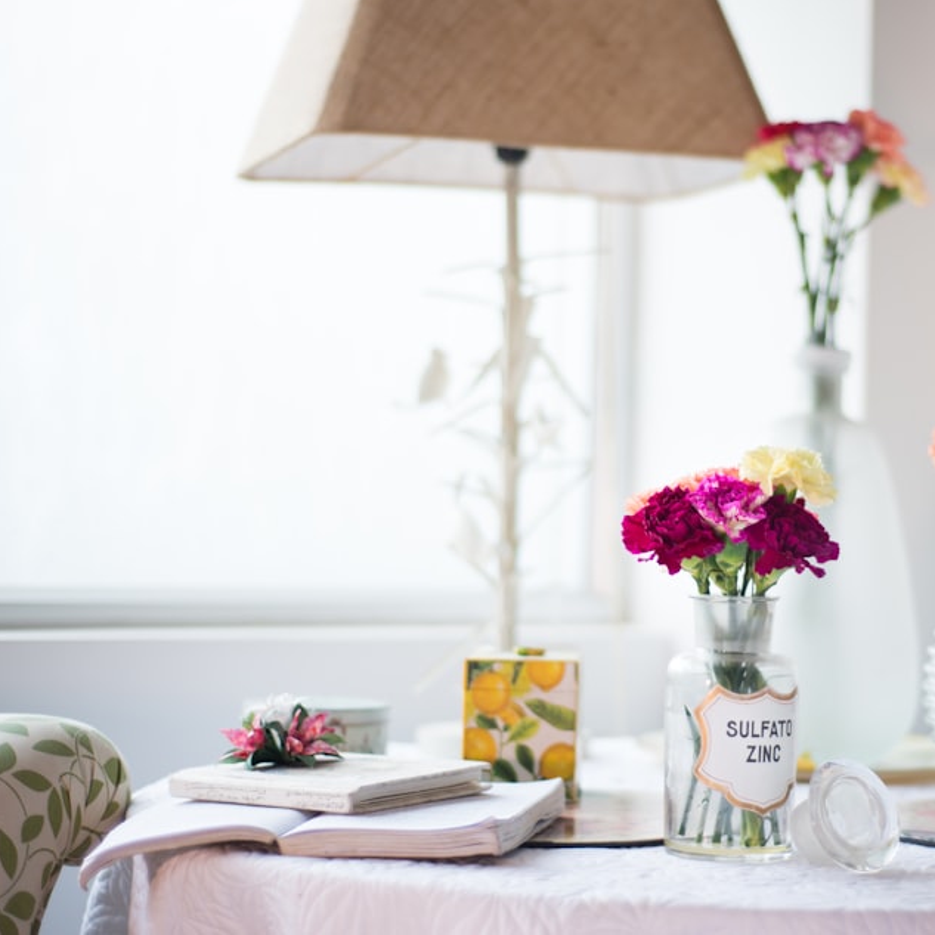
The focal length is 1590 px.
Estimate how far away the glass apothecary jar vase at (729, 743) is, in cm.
107.9
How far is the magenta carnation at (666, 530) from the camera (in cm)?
106.8
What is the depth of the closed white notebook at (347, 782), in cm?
112.8
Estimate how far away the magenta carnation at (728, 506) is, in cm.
106.2
